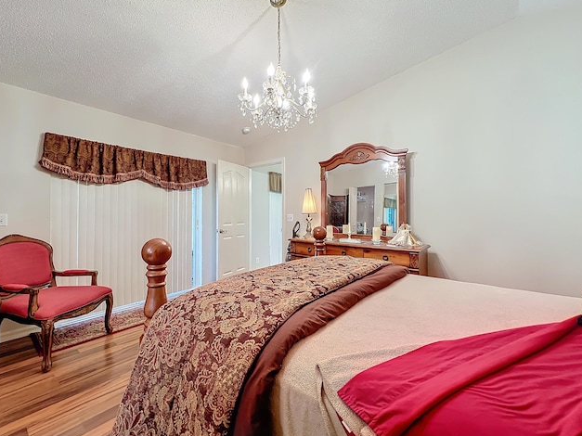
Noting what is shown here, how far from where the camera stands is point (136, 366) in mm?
1071

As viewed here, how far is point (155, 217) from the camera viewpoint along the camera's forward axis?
3.52 meters

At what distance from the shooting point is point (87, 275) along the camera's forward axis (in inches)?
105

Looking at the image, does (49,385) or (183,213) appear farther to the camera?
(183,213)

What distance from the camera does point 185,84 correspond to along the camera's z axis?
2.79 meters

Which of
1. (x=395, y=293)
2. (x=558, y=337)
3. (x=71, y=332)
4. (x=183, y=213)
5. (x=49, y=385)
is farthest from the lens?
(x=183, y=213)

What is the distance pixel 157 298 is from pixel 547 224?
3.04 meters

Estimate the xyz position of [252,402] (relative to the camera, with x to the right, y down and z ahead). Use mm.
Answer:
(-105, 496, 740)

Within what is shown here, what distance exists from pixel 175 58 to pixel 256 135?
6.27ft

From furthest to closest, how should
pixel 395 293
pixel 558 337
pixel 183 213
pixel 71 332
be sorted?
pixel 183 213 > pixel 71 332 > pixel 395 293 > pixel 558 337

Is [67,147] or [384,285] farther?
[67,147]

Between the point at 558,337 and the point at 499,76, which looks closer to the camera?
the point at 558,337

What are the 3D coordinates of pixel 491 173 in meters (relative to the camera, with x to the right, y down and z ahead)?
(1.90, -0.42, 2.59)

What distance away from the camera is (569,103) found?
227cm

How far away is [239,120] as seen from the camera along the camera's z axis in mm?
3661

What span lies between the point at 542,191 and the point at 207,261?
3964 millimetres

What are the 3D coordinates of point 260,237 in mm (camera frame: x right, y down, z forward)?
(-604, 372, 5385)

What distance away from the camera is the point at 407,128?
10.1ft

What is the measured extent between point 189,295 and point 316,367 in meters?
0.68

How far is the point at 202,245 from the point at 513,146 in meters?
3.84

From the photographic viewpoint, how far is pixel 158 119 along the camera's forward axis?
133 inches

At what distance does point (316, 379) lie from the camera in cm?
73

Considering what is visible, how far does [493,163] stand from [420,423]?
277cm
